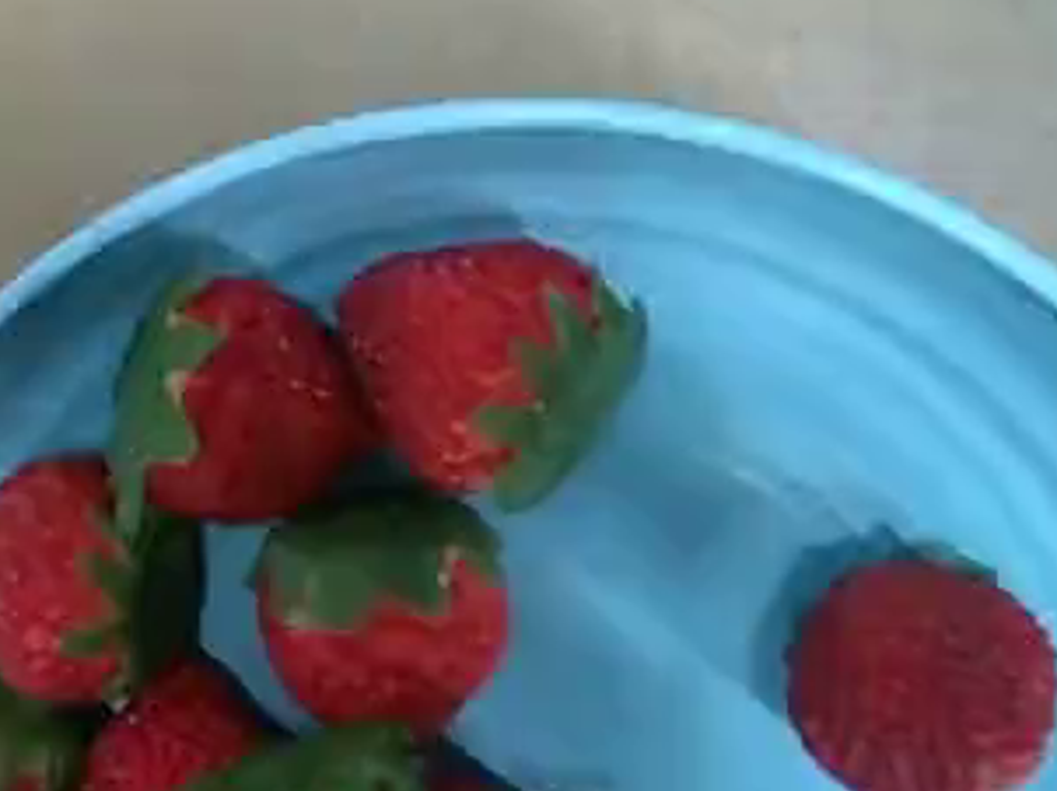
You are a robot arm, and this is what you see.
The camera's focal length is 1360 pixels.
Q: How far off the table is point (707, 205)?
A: 0.6 inches
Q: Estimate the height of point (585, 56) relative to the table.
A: 0.0 inches
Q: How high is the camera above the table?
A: 7.1 inches
